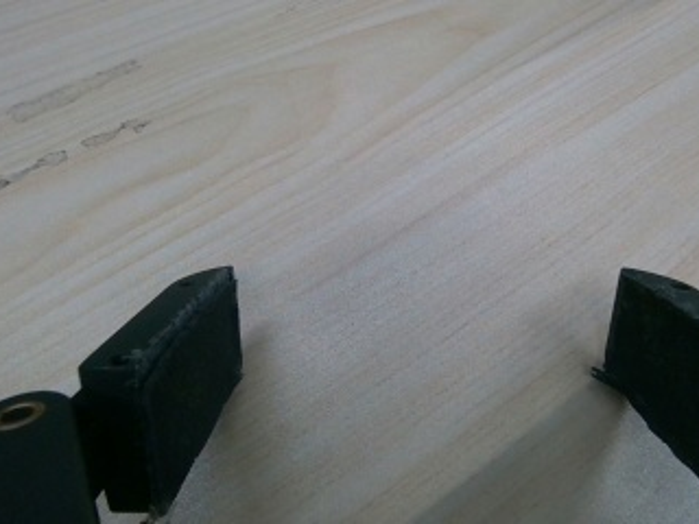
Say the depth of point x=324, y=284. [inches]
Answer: ~4.6 inches.
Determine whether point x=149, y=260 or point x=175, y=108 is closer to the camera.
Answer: Point x=149, y=260.
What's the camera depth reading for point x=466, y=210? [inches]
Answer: ~4.9 inches.
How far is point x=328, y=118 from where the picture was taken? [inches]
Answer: ~5.6 inches.
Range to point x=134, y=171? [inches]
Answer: ~5.4 inches.
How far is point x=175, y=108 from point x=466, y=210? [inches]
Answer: ~3.7 inches.
